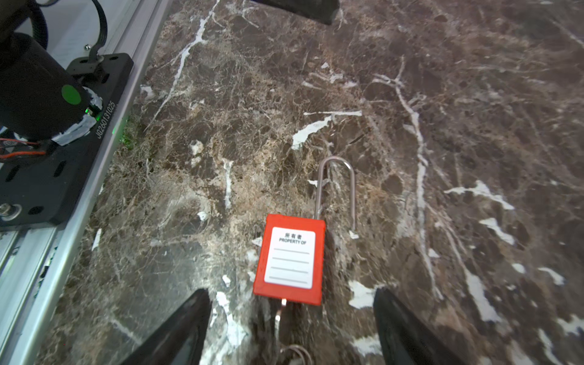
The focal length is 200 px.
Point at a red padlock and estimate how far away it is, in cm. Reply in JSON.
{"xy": [289, 275], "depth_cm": 11.7}
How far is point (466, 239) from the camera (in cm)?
14.0
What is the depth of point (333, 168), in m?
0.171
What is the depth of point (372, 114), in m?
0.195
